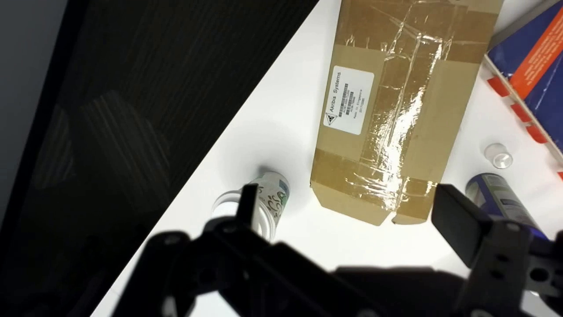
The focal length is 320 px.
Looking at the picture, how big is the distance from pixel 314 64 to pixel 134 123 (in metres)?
1.349

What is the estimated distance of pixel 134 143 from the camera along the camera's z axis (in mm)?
1599

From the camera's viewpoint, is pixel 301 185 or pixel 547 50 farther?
pixel 301 185

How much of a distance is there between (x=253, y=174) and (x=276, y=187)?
0.071m

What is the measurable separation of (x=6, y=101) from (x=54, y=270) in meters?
1.359

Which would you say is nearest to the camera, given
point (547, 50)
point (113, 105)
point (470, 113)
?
point (547, 50)

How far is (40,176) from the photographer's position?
6.309 feet

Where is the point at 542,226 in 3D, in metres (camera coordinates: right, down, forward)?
(0.340, 0.087, 0.427)

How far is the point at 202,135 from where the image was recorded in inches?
57.78

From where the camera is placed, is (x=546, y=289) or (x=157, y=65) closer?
(x=546, y=289)

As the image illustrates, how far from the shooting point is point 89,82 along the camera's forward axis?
1.552 metres

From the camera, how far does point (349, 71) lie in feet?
1.256

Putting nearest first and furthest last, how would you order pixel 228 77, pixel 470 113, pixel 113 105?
1. pixel 470 113
2. pixel 228 77
3. pixel 113 105

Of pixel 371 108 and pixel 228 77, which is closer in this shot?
pixel 371 108

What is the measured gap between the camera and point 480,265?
89 mm

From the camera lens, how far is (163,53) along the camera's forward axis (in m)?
1.379

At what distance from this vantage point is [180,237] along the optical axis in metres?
0.109

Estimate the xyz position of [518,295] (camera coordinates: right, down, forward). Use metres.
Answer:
(0.055, 0.032, 0.077)

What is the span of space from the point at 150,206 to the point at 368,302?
1.810 metres

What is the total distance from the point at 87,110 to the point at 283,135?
59.32 inches

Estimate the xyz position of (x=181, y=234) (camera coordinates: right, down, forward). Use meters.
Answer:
(-0.036, 0.026, 0.112)

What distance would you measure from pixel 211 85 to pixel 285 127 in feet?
3.167

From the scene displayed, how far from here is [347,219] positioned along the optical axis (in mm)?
513
